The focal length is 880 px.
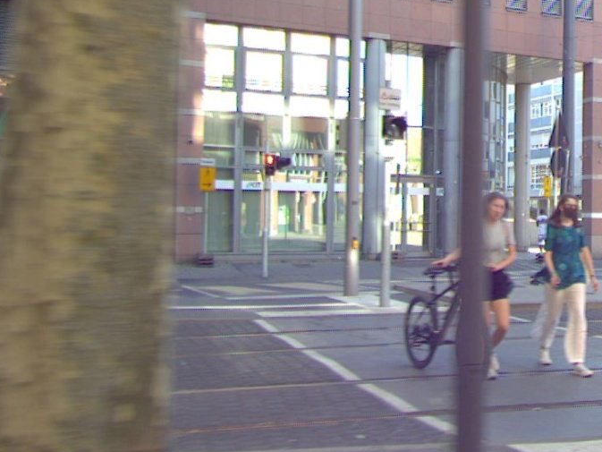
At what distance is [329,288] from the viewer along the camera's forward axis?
16292 millimetres

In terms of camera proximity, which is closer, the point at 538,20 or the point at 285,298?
the point at 285,298

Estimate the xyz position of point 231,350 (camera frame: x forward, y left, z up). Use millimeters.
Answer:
(9526, 654, -1215)

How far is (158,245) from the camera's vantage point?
3.02 m

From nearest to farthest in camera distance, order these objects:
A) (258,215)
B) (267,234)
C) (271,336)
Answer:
1. (271,336)
2. (258,215)
3. (267,234)

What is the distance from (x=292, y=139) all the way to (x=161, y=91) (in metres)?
25.1

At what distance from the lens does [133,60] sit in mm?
2946

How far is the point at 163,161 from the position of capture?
9.92 ft

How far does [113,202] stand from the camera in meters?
2.91

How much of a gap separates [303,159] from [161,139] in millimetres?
25015

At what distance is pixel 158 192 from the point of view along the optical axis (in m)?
2.97

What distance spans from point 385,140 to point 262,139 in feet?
21.4

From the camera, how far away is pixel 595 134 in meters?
30.2

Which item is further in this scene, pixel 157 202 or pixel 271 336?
pixel 271 336

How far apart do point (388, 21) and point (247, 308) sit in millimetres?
17121

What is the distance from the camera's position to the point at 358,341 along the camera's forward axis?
993 cm

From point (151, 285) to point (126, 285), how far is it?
0.42 ft

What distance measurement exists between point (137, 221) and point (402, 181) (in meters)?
27.1

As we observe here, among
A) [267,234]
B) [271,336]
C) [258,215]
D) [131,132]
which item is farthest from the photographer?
[267,234]

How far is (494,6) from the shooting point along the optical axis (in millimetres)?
29057

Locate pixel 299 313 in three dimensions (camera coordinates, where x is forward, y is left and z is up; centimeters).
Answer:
(1258, -3, -116)

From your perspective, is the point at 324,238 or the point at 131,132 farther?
the point at 324,238

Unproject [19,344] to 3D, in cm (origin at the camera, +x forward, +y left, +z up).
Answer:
(1041, 285, -119)
